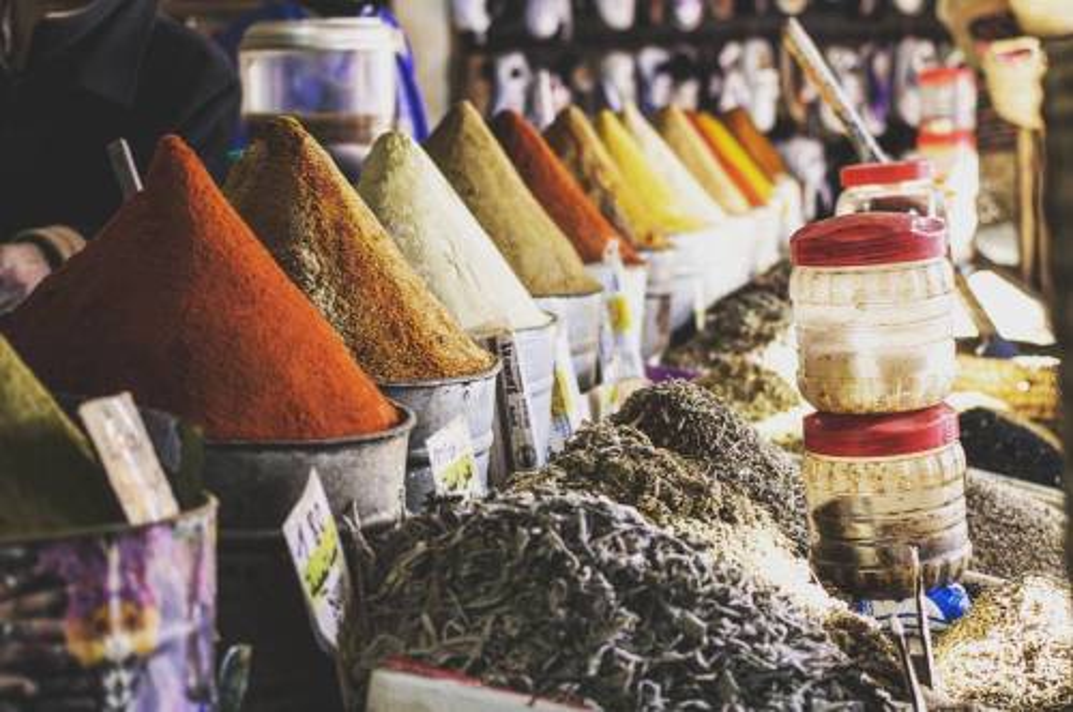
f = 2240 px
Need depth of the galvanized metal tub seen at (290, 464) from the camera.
10.0 feet.
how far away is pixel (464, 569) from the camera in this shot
10.3 feet.
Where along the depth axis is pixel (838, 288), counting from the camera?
12.6 feet.
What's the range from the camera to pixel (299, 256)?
11.8 feet.
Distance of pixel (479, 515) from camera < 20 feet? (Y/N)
Y.
